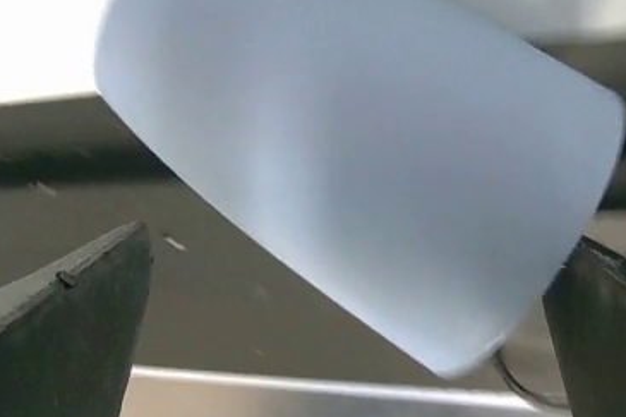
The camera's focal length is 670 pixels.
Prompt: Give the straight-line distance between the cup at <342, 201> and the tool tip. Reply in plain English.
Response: The gap from the gripper tips to the cup at <342, 201> is around 2.2 cm.

